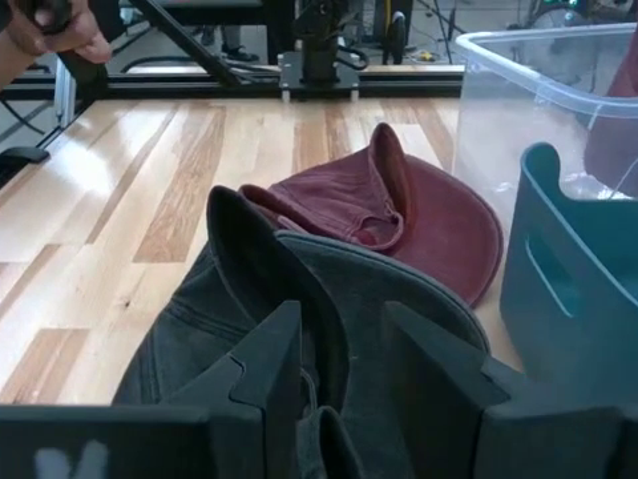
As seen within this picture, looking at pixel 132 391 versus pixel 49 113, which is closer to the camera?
pixel 132 391

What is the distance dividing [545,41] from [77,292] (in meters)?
0.471

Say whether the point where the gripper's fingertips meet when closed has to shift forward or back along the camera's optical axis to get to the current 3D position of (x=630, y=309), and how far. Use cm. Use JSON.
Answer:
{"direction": "forward", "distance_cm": 6.3}

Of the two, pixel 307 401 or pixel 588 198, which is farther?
pixel 588 198

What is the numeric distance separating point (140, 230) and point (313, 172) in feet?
0.593

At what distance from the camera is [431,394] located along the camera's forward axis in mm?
75

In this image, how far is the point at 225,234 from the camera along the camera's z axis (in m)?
0.245

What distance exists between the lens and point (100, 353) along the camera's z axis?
0.945 ft

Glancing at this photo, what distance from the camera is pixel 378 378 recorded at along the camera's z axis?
241 mm

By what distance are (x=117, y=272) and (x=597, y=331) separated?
334 mm

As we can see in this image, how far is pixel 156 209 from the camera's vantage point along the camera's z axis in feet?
1.420

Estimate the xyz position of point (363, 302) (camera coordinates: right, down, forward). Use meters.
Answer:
(0.024, 0.035, 0.241)

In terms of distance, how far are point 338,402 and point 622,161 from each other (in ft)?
0.817

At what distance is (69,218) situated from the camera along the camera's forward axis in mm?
417

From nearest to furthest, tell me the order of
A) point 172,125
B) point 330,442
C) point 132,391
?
point 330,442, point 132,391, point 172,125

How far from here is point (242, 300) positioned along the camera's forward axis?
0.247m

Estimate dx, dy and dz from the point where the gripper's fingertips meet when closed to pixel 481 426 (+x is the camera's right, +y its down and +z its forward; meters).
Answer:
(0.016, 0.006, -0.051)

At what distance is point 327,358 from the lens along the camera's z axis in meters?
0.245

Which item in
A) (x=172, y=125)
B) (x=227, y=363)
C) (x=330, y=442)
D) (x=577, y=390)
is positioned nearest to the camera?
(x=227, y=363)

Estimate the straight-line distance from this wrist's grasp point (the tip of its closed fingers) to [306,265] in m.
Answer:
0.135

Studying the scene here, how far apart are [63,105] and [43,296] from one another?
400 millimetres

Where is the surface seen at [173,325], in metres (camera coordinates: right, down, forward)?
(-0.100, 0.059, 0.290)

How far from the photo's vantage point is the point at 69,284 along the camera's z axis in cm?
34.2

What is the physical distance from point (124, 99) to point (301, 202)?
0.439 m

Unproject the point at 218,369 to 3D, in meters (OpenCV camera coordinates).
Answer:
(-0.016, 0.021, 0.069)

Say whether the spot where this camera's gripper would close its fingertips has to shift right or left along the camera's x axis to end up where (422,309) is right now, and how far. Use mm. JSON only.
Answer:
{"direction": "right", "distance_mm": 48}

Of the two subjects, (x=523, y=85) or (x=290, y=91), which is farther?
(x=290, y=91)
